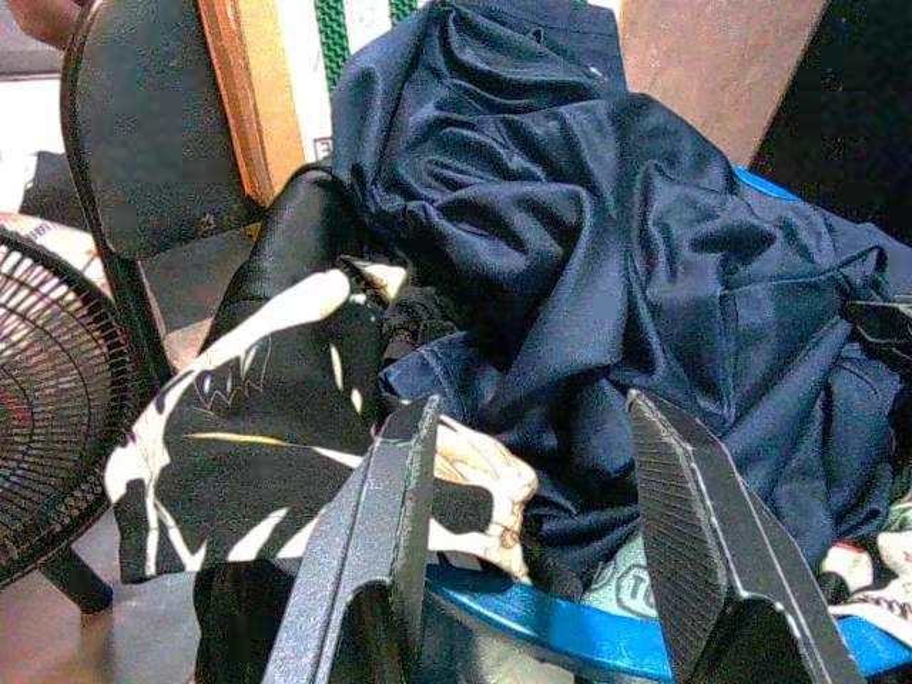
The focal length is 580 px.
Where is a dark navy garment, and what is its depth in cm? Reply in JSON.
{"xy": [606, 252], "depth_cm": 18.3}
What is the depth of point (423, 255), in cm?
24.6
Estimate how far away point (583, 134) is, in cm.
26.4
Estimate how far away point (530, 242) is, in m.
0.201
